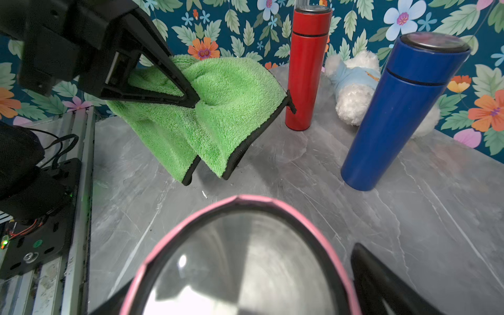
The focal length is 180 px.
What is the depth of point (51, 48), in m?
0.111
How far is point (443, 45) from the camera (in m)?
0.165
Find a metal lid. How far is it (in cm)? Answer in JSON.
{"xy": [429, 41], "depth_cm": 17.2}
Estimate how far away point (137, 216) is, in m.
0.296
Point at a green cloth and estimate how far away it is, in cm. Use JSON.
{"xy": [240, 92], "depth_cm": 18.7}
